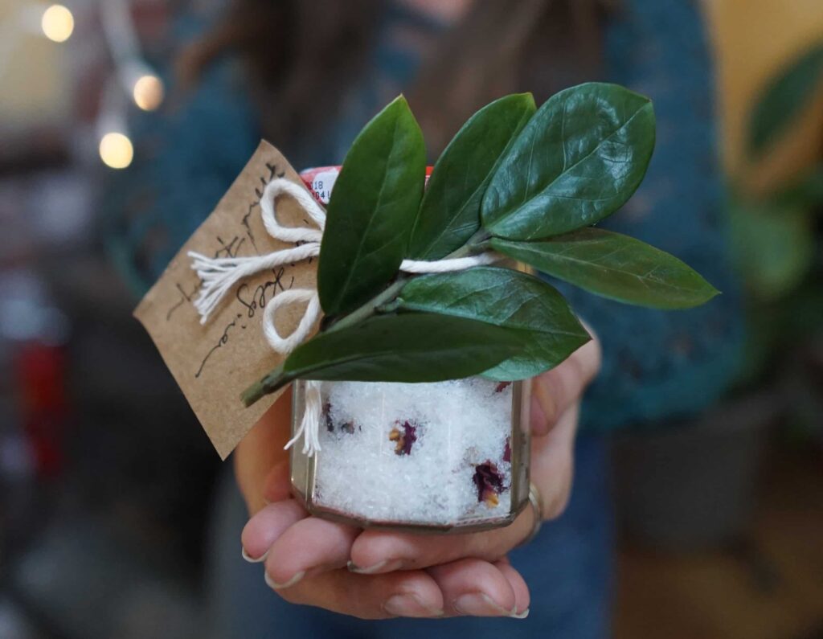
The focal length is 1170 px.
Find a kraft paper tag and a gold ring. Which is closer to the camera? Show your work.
Kraft paper tag: at (238, 314), depth: about 32.8 cm
Gold ring: at (536, 511), depth: about 37.2 cm
Comparison: 32.8 < 37.2
Answer: kraft paper tag
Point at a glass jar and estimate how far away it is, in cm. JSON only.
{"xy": [417, 455], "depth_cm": 30.1}
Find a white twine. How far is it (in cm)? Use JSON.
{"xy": [309, 247], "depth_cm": 31.2}
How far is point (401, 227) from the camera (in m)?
0.297
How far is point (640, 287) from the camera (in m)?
0.288
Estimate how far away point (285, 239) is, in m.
0.318
